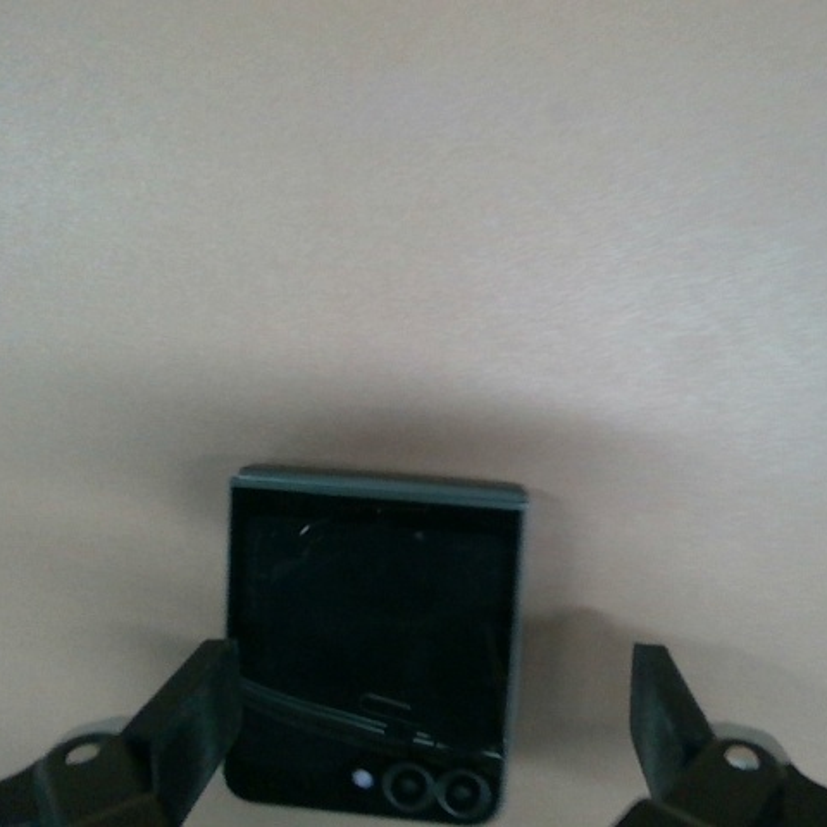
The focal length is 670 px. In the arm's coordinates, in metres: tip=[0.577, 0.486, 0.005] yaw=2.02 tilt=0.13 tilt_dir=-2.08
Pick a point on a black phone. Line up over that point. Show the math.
Black phone: at (374, 581)
Going straight down, the gripper lands at: (441, 658)
Offset right in the picture ~ -0.014 m
Offset up in the picture ~ 0.022 m
Picture right, in the arm's axes = (cos(yaw), sin(yaw)) = (cos(2.02), sin(2.02)) = (-0.434, 0.901)
Picture up, in the arm's axes = (-sin(yaw), cos(yaw)) = (-0.901, -0.434)
Move = offset right * picture right + offset up * picture up = -0.014 * (-0.434, 0.901) + 0.022 * (-0.901, -0.434) = (-0.014, -0.022) m
Goal = tip + move = (0.577, 0.486) + (-0.014, -0.022) = (0.563, 0.464) m
Length of the move = sqrt((-0.014)**2 + (-0.022)**2) = 0.026 m
Lined up already (within 0.02 m)? 0.026 >= 0.02, so no
